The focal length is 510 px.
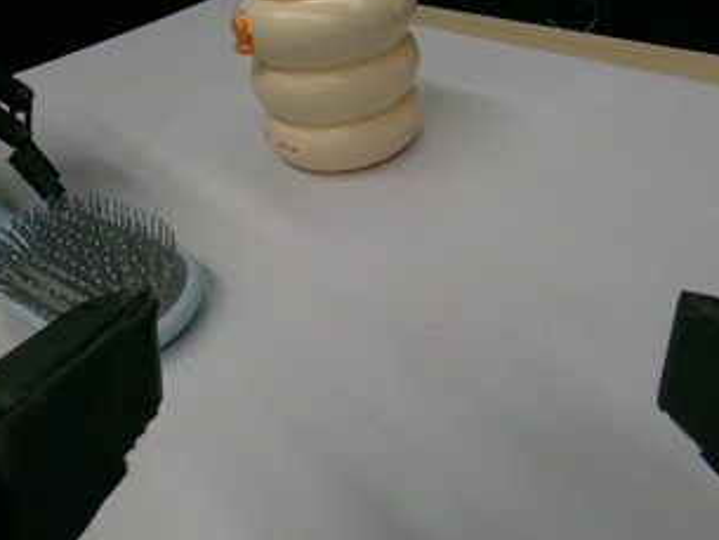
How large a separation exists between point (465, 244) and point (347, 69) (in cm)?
11.1

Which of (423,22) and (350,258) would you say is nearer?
(350,258)

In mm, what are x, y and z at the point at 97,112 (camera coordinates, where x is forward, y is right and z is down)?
(439, -226, -137)

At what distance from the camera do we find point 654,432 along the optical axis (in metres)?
0.175

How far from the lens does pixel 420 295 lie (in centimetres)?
23.6

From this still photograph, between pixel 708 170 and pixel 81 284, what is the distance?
321mm

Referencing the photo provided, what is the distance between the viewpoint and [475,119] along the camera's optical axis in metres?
0.343

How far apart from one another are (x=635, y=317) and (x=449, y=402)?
0.087 meters

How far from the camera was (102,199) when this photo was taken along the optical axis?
0.332 m

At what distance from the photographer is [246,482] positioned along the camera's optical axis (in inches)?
7.20

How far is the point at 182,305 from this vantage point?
0.236m

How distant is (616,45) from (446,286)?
0.342 m

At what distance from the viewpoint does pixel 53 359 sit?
6.1 cm

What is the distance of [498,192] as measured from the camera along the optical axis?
11.12 inches

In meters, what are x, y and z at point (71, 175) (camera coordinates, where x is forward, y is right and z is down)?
(0.363, -0.206, -0.067)

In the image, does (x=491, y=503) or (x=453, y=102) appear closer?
(x=491, y=503)

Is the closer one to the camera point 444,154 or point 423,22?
point 444,154
